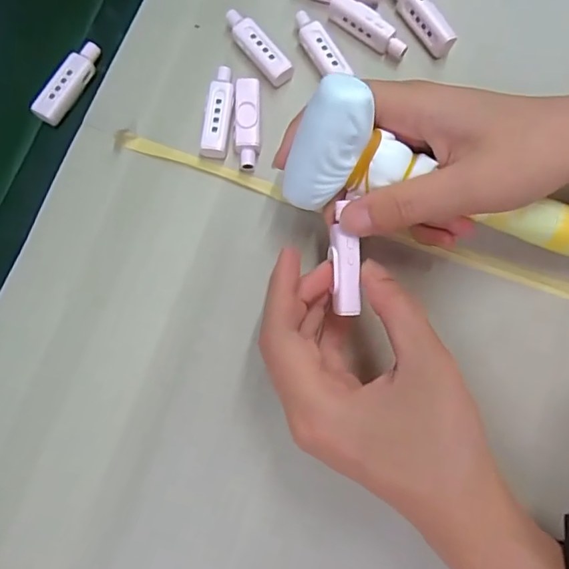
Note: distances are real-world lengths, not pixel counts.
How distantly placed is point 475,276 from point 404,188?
93 millimetres

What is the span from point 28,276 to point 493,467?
0.26 meters

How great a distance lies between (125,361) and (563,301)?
256 millimetres

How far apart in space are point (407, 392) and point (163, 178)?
7.54 inches

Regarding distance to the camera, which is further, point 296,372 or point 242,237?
point 242,237

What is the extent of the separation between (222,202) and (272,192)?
32 mm

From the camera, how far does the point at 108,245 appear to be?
29.3 cm

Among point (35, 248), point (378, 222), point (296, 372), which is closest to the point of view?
point (296, 372)

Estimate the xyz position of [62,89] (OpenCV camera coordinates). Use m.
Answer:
(-0.137, -0.120, 0.297)

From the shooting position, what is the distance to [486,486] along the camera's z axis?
0.20m

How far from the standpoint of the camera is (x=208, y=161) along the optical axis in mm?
298

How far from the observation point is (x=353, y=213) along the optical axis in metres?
0.23

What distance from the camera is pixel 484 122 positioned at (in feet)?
0.70

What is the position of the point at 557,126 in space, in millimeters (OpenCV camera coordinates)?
(122, -70, 215)

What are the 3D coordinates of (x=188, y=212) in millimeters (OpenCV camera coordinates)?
(-59, -45, 299)

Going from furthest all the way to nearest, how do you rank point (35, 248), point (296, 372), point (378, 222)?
point (35, 248) > point (378, 222) > point (296, 372)

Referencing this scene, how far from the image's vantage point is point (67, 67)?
0.983 ft

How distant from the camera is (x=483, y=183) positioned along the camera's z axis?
0.686ft

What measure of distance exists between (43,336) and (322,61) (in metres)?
0.24

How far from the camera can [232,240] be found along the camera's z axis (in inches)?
11.73

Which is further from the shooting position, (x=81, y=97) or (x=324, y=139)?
(x=81, y=97)

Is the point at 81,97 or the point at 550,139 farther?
the point at 81,97

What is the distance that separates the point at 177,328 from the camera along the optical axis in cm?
29.1
